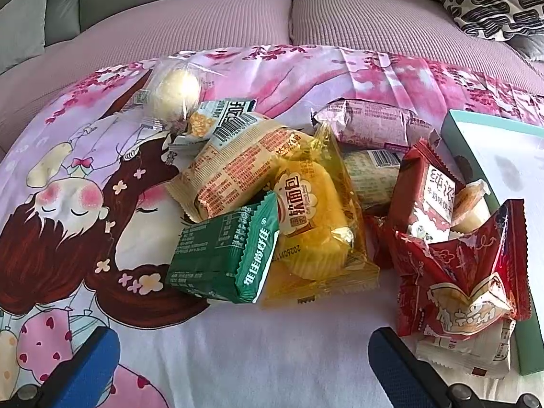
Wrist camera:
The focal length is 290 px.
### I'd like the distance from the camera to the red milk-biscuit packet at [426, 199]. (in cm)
15.3 centimetres.

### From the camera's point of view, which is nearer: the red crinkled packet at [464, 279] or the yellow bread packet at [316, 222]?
The red crinkled packet.

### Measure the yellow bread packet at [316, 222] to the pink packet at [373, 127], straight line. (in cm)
10.2 centimetres.

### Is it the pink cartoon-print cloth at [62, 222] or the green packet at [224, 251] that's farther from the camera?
The pink cartoon-print cloth.

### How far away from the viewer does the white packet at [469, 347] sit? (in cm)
12.3 centimetres.

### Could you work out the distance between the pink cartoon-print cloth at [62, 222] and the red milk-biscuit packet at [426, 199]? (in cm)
28.4 centimetres.

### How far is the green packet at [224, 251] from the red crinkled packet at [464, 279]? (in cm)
11.4 centimetres.

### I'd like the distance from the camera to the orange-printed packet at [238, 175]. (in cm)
19.0 centimetres.

